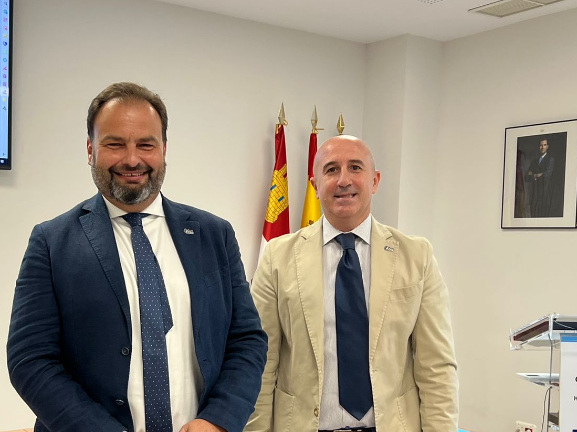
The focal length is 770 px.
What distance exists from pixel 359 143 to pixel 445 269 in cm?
341

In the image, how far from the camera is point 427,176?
17.9ft

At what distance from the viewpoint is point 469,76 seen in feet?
17.5

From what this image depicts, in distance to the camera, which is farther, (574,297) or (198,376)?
(574,297)

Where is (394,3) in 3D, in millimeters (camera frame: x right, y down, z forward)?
(603, -1219, 4681)

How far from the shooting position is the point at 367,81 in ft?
18.5

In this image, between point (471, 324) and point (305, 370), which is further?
point (471, 324)

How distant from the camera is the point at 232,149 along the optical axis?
4.93 meters

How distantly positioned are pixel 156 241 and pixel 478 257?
370cm

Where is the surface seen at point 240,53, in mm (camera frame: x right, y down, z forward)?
(-309, -1022, 4979)

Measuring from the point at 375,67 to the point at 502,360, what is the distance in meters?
2.18

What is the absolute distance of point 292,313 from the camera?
2074 millimetres

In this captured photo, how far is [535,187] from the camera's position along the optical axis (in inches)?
190

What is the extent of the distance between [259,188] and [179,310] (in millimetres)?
3339

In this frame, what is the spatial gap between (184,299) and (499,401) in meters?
3.65

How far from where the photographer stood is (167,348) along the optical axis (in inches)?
67.0

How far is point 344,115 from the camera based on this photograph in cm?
554

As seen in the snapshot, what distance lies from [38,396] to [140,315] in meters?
0.28

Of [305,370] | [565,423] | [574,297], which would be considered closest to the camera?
[305,370]

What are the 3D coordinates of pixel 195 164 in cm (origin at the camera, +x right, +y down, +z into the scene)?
(-58, -31, 475)

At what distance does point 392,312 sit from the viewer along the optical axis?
205cm

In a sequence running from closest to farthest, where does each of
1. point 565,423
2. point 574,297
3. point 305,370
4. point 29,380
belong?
1. point 29,380
2. point 305,370
3. point 565,423
4. point 574,297

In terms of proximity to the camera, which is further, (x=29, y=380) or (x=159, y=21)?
(x=159, y=21)
